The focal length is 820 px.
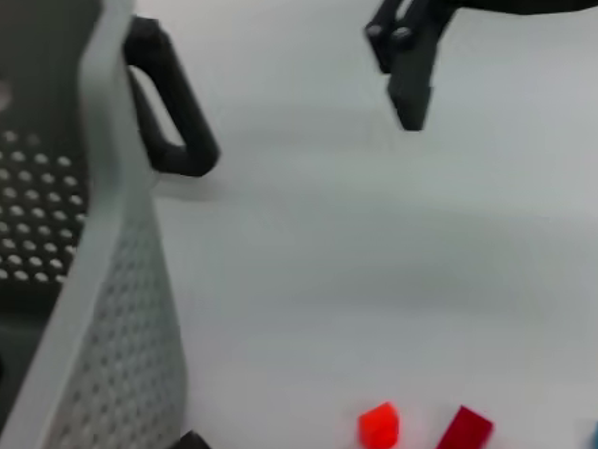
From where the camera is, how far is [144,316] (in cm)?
29.3

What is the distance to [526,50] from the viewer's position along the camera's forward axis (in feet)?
1.92

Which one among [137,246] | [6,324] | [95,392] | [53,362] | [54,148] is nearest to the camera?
[53,362]

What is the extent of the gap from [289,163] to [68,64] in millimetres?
216

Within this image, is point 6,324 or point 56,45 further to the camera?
point 6,324

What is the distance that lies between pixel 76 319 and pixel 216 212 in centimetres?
27.0

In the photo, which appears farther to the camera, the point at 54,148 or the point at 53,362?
the point at 54,148

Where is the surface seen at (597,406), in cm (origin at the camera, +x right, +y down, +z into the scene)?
(13.2, 8.1, 36.9)

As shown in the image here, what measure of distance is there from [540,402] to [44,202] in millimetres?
236

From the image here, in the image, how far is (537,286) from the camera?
1.390 ft

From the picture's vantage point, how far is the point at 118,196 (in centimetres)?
24.0

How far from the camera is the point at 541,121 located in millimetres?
526

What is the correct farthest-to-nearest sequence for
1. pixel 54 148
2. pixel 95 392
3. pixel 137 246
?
pixel 54 148 → pixel 137 246 → pixel 95 392

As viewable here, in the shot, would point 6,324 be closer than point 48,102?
No

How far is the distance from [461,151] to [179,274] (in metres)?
0.19

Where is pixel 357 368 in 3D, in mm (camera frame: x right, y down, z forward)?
(28, 68, 392)

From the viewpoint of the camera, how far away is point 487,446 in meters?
0.36

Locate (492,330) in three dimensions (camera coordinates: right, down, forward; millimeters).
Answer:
(95, 52, 404)

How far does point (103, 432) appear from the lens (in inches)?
9.75

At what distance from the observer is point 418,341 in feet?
1.32

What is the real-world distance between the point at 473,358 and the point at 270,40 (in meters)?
0.32

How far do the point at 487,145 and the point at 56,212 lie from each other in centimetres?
27.0

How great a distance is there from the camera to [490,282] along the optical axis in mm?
428
